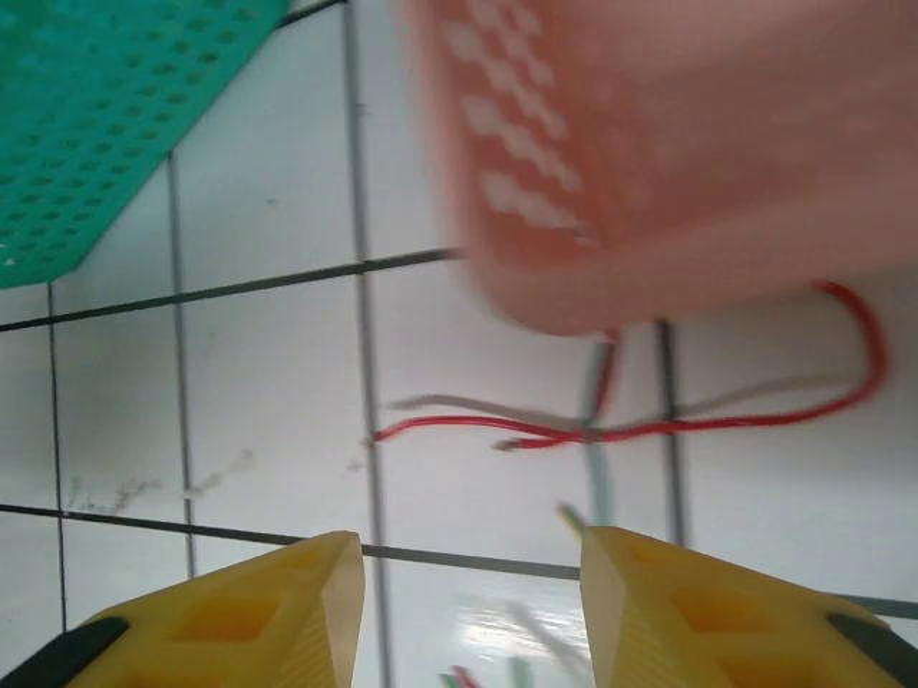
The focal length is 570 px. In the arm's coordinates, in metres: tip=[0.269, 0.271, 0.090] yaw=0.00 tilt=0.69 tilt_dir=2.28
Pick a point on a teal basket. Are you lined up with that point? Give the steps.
Teal basket: at (106, 79)
Spot straight below the gripper: (600, 478)
Gap right in the image ~ -0.143 m
Gap up in the image ~ 0.129 m
Image right, in the arm's axes = (cos(yaw), sin(yaw)) = (cos(0.00), sin(0.00)) = (1.000, 0.000)
Image up, in the arm's axes = (-sin(yaw), cos(yaw)) = (0.000, 1.000)
Move = gap right * image right + gap up * image up = -0.143 * (1.000, 0.000) + 0.129 * (0.000, 1.000) = (-0.143, 0.129) m
Target = tip + move = (0.269, 0.271) + (-0.143, 0.129) = (0.126, 0.400) m
Length of the move = sqrt((-0.143)**2 + 0.129**2) = 0.193 m
Lined up (within 0.02 m)? 0.193 >= 0.02, so no
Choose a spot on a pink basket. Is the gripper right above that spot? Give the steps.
Pink basket: at (649, 158)
Spot straight below the gripper: (600, 478)
Gap right in the image ~ 0.018 m
Gap up in the image ~ 0.088 m
Image right, in the arm's axes = (cos(yaw), sin(yaw)) = (cos(0.00), sin(0.00)) = (1.000, 0.000)
Image up, in the arm's axes = (-sin(yaw), cos(yaw)) = (0.000, 1.000)
Move = gap right * image right + gap up * image up = 0.018 * (1.000, 0.000) + 0.088 * (0.000, 1.000) = (0.018, 0.088) m
Target = tip + move = (0.269, 0.271) + (0.018, 0.088) = (0.287, 0.359) m
Length of the move = sqrt(0.018**2 + 0.088**2) = 0.090 m
Lined up (within 0.02 m)? 0.090 >= 0.02, so no
